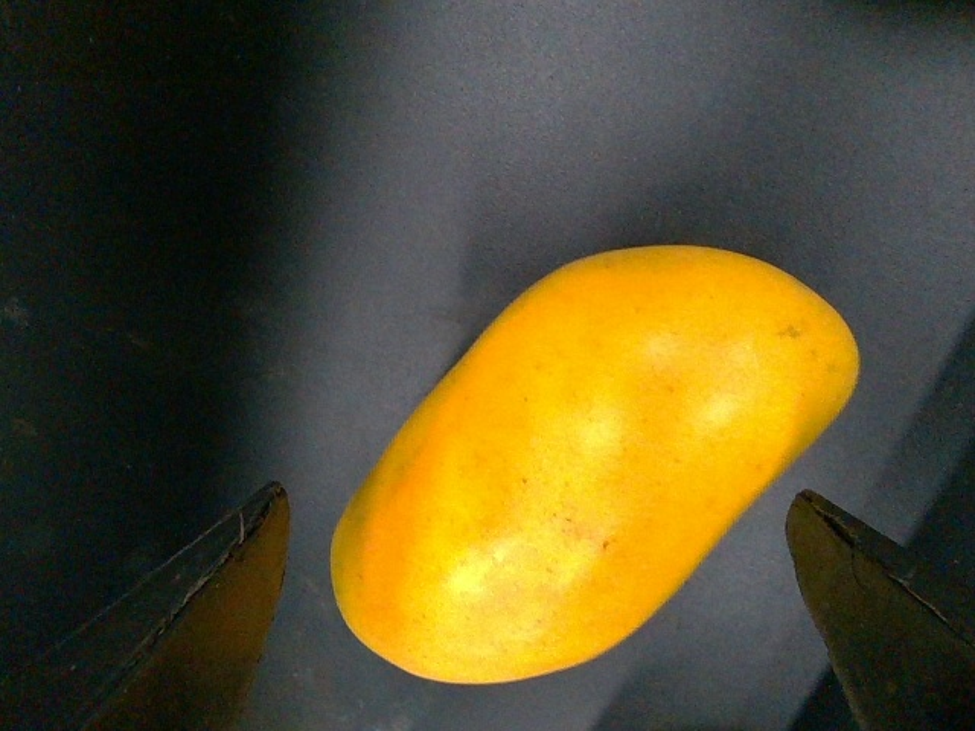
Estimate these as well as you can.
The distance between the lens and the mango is 4 inches.
